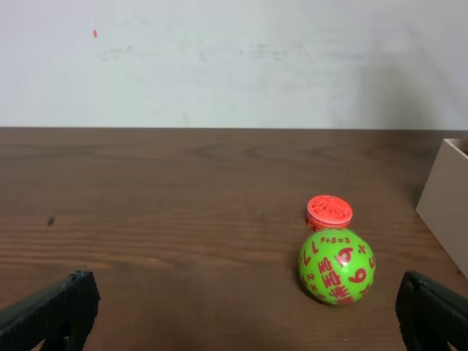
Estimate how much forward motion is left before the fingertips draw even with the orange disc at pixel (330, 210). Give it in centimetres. The orange disc at pixel (330, 210): 24.2cm.
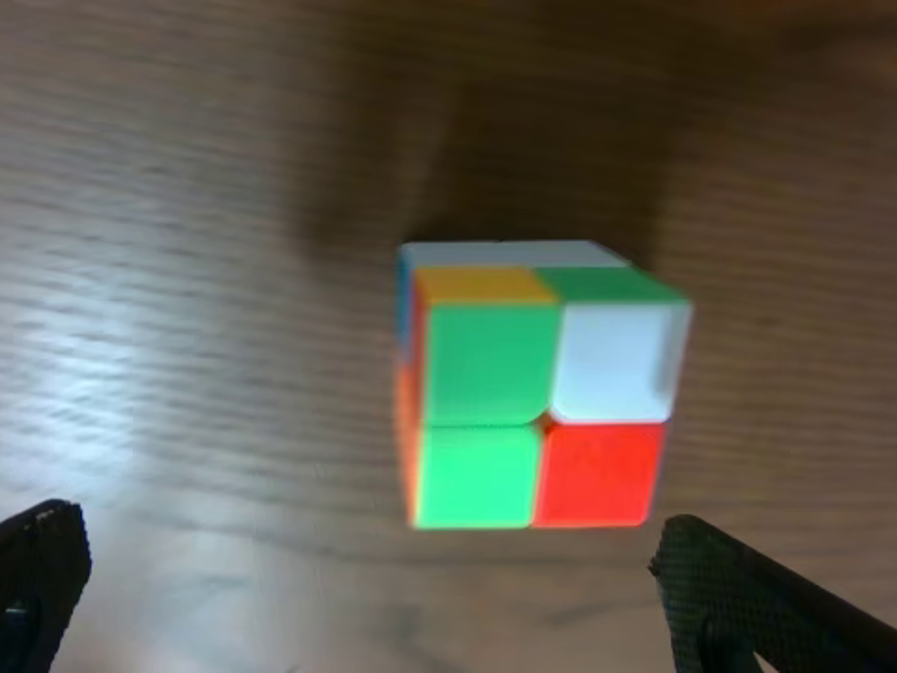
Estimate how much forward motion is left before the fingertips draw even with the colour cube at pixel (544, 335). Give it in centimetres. The colour cube at pixel (544, 335): 2.8cm.
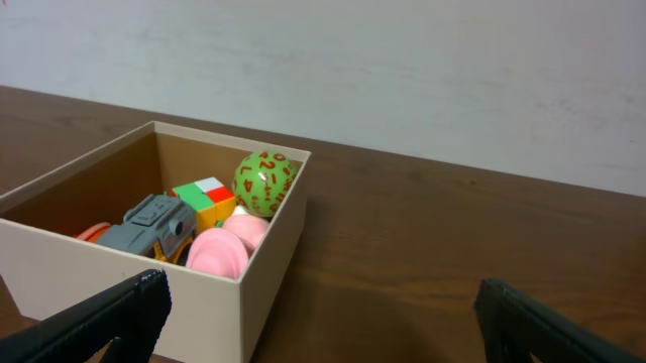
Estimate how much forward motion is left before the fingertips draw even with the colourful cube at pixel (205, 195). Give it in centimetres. The colourful cube at pixel (205, 195): 22.6cm.
